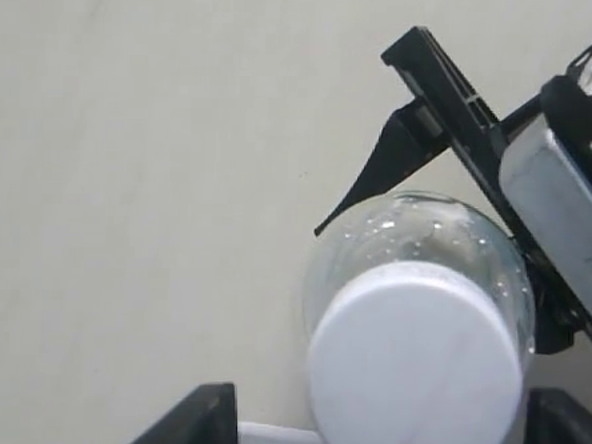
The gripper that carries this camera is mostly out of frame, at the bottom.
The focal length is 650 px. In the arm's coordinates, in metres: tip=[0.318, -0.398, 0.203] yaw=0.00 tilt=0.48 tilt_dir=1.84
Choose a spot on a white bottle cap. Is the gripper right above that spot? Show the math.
White bottle cap: at (412, 374)
Where the gripper would land: (392, 430)
Error right in the image ≈ 0.004 m
Error up in the image ≈ 0.010 m
Image right, in the arm's axes = (cos(yaw), sin(yaw)) = (cos(0.00), sin(0.00)) = (1.000, 0.000)
Image up, in the arm's axes = (-sin(yaw), cos(yaw)) = (0.000, 1.000)
Move = error right * image right + error up * image up = 0.004 * (1.000, 0.000) + 0.010 * (0.000, 1.000) = (0.004, 0.010) m
New position = tip + move = (0.318, -0.398) + (0.004, 0.010) = (0.322, -0.388) m
Distance to move = sqrt(0.004^2 + 0.010^2) = 0.011 m
Lined up (within 0.02 m)? 0.011 < 0.02, so yes
